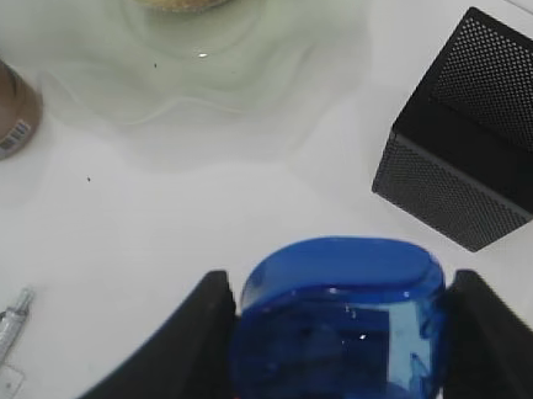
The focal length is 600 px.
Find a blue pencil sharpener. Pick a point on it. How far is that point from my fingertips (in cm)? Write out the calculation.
Where the fingertips would meet: at (336, 287), depth ≈ 12.1 cm
Blue pencil sharpener: at (337, 352), depth ≈ 10.9 cm
Ahead = object depth - fingertip depth = 10.9 - 12.1 = -1.2 cm
Right of the fingertips ≈ 0.0 cm
Down from the fingertips ≈ 0.9 cm
Distance = √(ahead² + right² + down²) = √((-1.2)² + 0.0² + 0.9²) = 1.5 cm
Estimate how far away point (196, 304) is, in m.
0.100
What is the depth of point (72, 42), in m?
0.356
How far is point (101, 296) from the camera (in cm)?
33.9
